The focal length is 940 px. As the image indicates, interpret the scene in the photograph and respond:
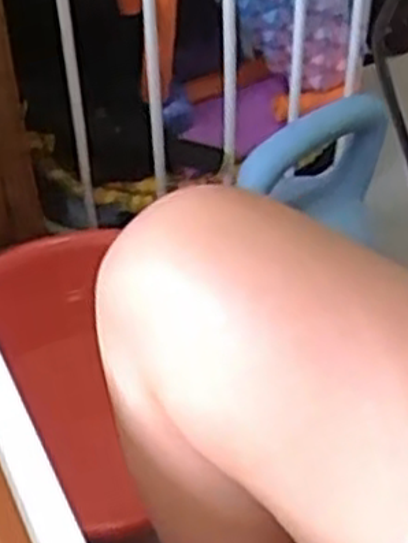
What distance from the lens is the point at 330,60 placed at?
1073 millimetres

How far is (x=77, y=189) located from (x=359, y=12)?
371 millimetres

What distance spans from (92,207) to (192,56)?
20.7cm

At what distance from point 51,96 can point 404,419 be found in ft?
2.226

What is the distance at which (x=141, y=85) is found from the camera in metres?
0.992

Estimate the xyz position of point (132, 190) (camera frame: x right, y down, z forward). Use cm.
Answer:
(-8.1, -9.2, 106.0)

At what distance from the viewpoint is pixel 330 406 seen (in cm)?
48.8

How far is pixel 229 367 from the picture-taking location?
1.582 feet

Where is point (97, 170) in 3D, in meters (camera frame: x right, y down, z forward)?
(-0.117, -0.112, 1.032)

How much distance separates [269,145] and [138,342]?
402mm

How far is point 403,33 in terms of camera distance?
4.918ft

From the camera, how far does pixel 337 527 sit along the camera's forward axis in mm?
498

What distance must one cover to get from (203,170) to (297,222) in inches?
21.30

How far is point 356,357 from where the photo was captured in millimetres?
491

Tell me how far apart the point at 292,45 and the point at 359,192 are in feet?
0.565

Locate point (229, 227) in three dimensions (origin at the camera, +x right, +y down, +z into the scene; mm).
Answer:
(14, -24, 507)

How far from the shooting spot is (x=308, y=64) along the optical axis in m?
1.063

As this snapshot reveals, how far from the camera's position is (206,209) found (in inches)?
20.29
